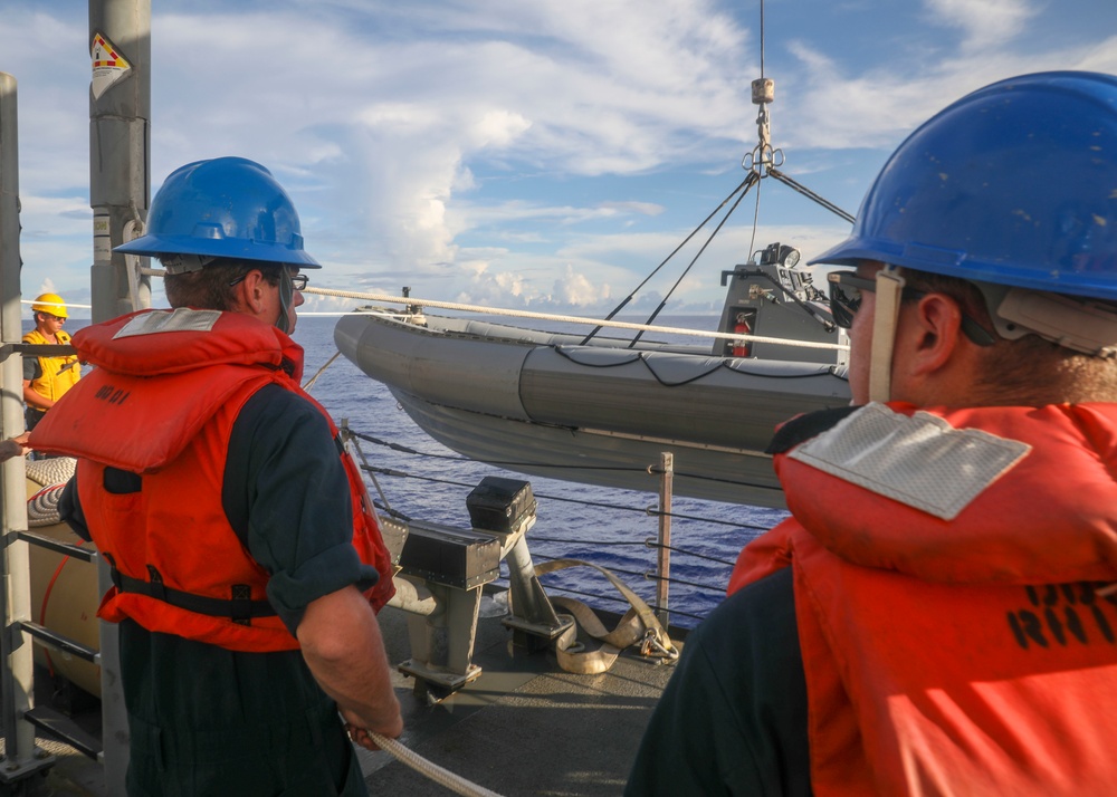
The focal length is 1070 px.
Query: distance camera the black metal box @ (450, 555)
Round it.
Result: 240 cm
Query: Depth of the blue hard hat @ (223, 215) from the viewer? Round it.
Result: 167 cm
